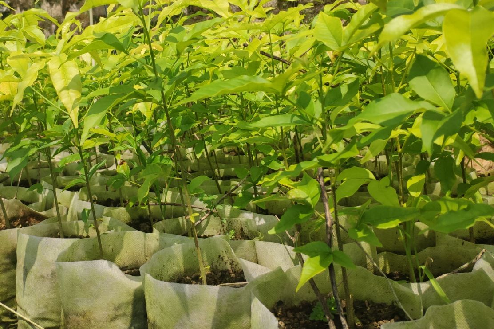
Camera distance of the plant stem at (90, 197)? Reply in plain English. The camera is 55.1 centimetres from the plant stem at (90, 197).
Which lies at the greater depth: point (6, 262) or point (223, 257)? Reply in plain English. My answer is point (6, 262).
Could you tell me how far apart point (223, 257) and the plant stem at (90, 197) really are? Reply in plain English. Just about 14.1 centimetres.
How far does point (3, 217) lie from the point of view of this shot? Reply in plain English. The camera is 69.0 centimetres from point (3, 217).
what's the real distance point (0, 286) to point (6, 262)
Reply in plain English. It's about 2.9 centimetres.
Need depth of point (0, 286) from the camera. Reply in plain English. 62.0 centimetres.
